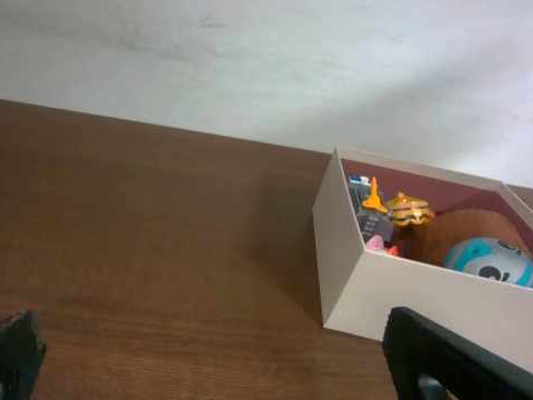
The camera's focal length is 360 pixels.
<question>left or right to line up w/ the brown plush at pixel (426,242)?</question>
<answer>right</answer>
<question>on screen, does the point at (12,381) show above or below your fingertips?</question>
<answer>below</answer>
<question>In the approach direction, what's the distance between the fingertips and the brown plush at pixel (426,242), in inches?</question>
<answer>9.2 in</answer>
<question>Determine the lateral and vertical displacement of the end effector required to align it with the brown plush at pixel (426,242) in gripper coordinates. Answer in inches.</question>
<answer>right: 8.3 in, down: 4.8 in</answer>
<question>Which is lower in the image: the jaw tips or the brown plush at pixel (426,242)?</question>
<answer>the jaw tips</answer>
